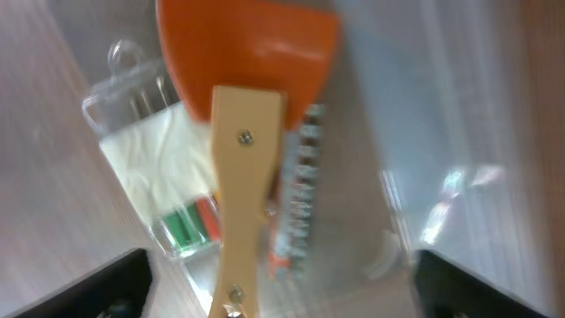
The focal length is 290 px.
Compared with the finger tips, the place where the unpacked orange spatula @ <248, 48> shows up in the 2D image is higher.
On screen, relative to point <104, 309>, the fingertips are higher.
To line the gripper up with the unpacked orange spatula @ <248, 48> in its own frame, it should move 1.7 centimetres left and 6.1 centimetres up.
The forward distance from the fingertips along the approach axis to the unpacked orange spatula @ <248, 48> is 8.8 centimetres.
